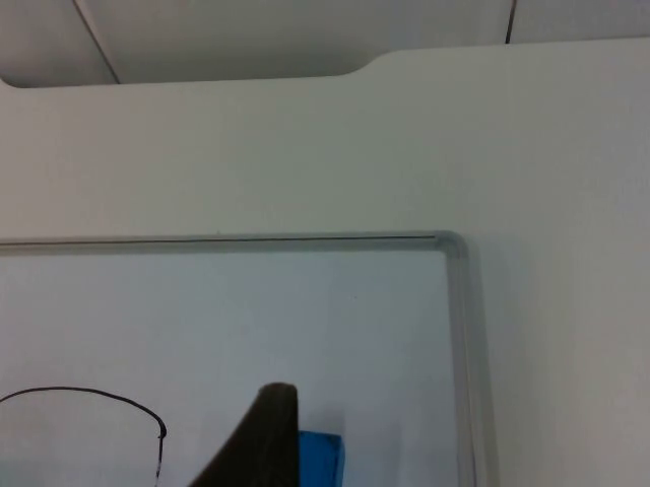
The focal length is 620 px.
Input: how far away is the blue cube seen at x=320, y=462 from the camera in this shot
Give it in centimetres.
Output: Approx. 36.3 centimetres.
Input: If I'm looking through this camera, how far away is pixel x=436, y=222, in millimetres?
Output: Approx. 503 millimetres.
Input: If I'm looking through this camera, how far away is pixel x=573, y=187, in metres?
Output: Approx. 0.505 metres.
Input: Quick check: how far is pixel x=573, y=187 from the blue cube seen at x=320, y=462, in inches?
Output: Approx. 12.0 inches.
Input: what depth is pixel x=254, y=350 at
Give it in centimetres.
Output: Approx. 46.0 centimetres.
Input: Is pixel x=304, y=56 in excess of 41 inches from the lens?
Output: No.
